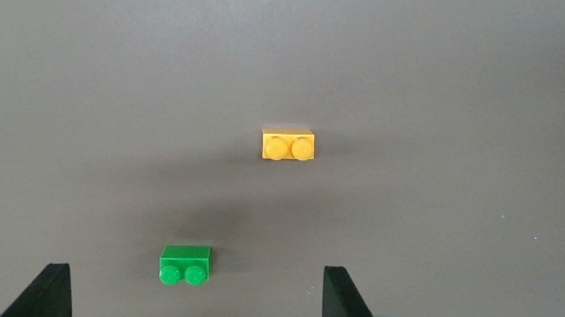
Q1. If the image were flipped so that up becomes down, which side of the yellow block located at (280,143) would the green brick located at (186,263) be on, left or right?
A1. Left

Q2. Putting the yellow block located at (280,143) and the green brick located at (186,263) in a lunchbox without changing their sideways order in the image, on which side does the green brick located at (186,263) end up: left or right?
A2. Left

